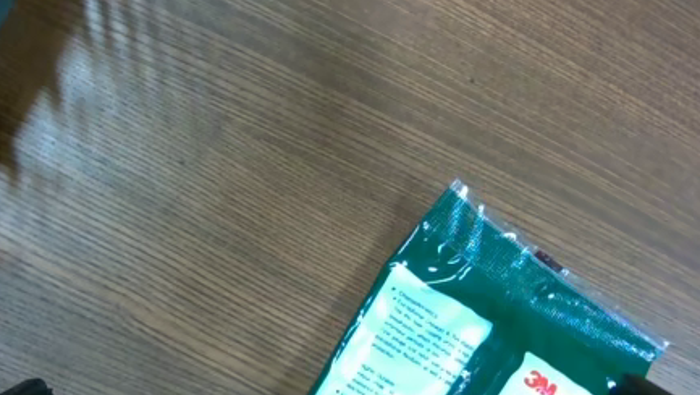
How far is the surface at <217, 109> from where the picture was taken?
Close to 236 millimetres.

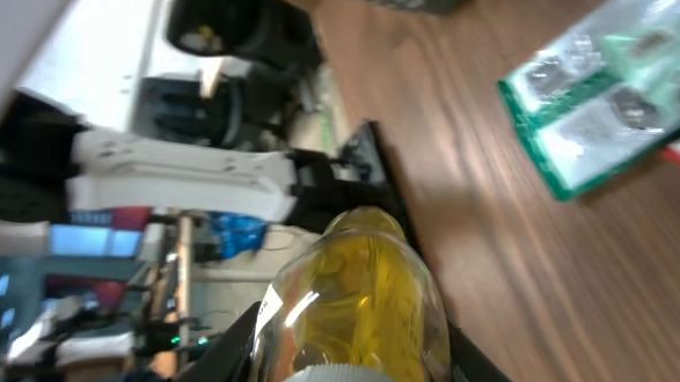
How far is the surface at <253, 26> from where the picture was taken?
Close to 1492 millimetres.

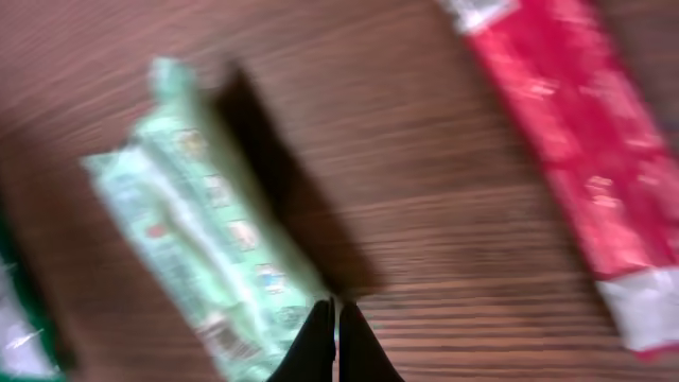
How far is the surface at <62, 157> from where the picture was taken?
Close to 196 millimetres.

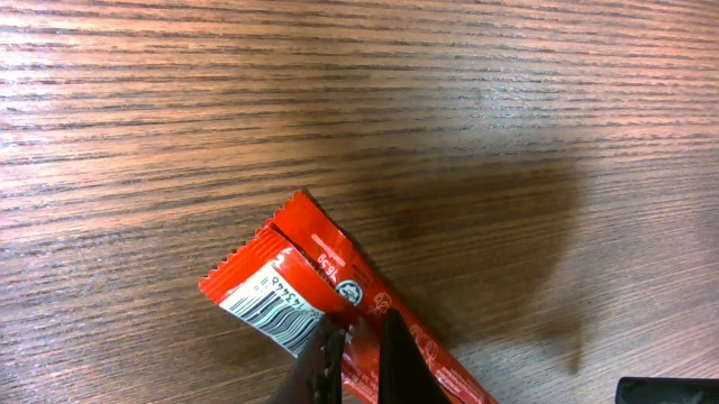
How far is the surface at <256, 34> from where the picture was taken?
Close to 77 millimetres.

